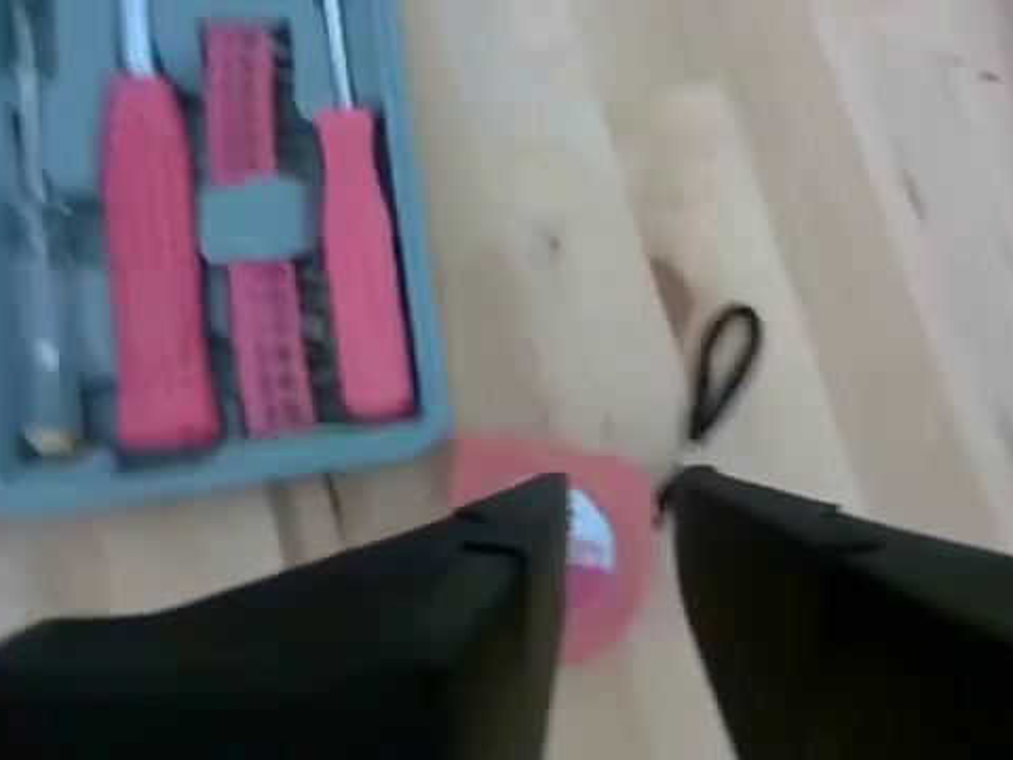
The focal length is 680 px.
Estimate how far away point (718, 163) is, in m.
0.233
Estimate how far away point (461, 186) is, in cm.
21.9
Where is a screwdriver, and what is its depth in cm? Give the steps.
Location: (368, 326)
Opposite edges: (322, 214), (387, 206)
Size in pixels = √((387 - 322)² + (214 - 206)²) = 65 px
Physical size ≈ 1.8 cm
Depth = focal length · physical size / size in pixels = 680 · 1.8 / 65 = 18.8 cm
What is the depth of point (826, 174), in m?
0.238
